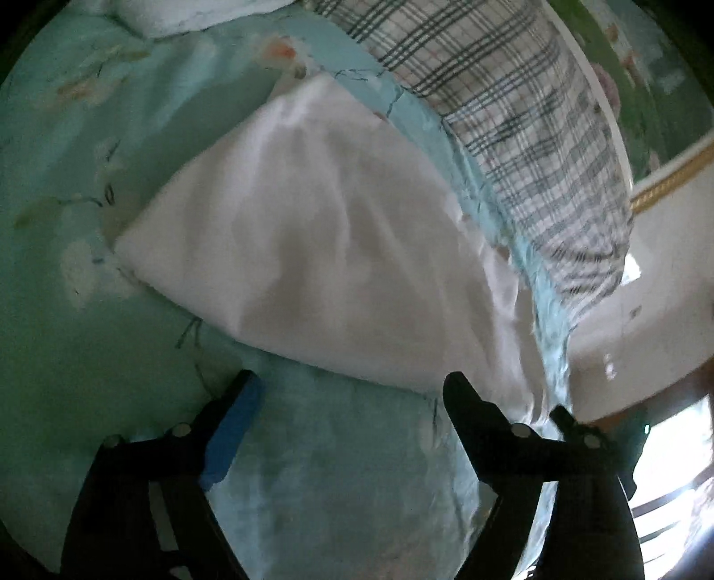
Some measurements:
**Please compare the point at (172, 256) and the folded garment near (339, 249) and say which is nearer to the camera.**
The point at (172, 256)

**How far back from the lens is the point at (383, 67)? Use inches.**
14.4 in

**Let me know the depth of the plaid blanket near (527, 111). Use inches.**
14.4 in

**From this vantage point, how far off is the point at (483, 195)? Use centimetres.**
49.0 cm

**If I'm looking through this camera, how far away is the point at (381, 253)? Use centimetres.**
19.3 cm

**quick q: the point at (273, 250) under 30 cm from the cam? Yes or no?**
Yes

